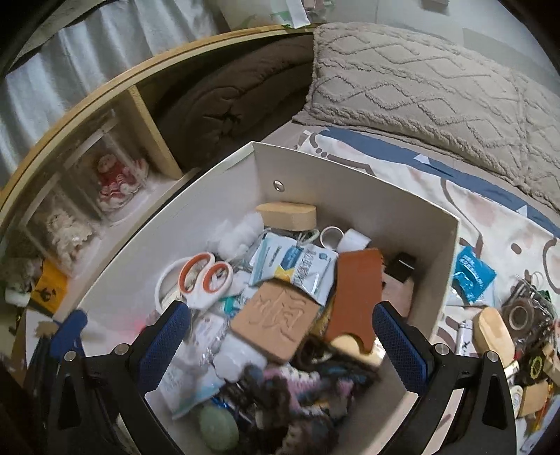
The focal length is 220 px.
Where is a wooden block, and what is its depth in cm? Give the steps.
Position in the image: (287, 215)
Edges: (259, 213), (316, 219)
Size in pixels = sqrt((316 - 259)**2 + (219 - 213)**2) = 57 px
Real size ~ 7.5 cm
Depth = focal length * real size / size in pixels = 220 * 7.5 / 57 = 28.9 cm
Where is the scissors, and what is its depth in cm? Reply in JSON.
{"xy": [203, 280], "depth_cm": 20.9}
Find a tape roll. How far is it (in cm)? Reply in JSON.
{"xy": [331, 236], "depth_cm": 25.7}
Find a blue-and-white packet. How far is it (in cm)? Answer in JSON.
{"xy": [298, 266], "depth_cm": 21.4}
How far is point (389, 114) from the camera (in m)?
0.414
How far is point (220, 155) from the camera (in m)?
0.422
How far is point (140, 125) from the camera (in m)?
0.337
